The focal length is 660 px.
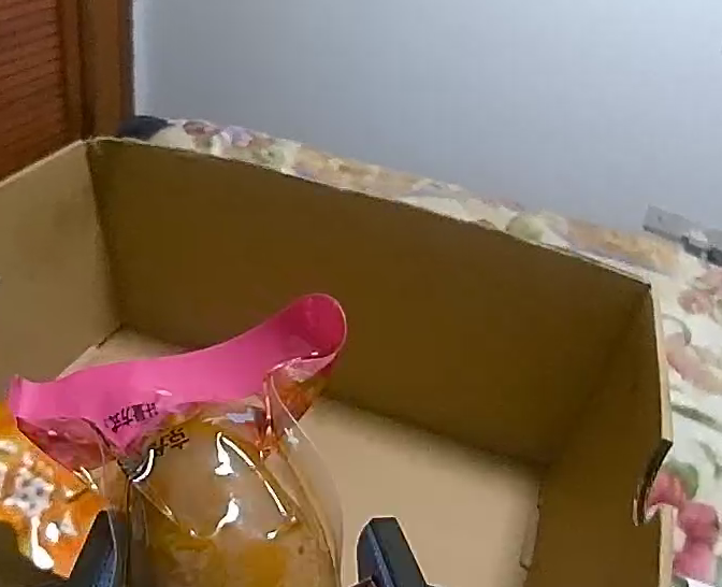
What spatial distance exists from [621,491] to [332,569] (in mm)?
154

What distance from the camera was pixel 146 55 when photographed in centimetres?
217.6

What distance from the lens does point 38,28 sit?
1021mm

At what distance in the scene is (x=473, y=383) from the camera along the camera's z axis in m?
0.337

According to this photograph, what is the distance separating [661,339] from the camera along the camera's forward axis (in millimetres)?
246

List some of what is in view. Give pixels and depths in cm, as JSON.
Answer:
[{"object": "brown snack", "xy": [231, 560], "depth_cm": 8.8}, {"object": "open cardboard box", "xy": [478, 281], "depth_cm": 31.2}]

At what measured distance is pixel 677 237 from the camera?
195.1 centimetres

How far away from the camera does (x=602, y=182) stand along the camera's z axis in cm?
194.8

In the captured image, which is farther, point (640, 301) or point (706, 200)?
point (706, 200)

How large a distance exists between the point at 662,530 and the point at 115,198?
0.319 meters

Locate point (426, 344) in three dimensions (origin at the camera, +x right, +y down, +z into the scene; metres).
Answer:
(0.033, 0.025, 0.336)

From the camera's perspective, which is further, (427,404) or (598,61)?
(598,61)

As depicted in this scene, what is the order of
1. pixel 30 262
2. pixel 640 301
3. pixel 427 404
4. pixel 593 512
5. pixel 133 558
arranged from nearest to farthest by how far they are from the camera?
pixel 133 558 < pixel 593 512 < pixel 640 301 < pixel 30 262 < pixel 427 404

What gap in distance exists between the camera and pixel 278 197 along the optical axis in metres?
0.326

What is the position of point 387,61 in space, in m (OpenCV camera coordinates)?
(0.099, -0.715, 1.968)

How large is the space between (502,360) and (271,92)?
197.1cm

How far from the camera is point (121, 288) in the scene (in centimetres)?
38.5

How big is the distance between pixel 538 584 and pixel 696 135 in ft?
6.181
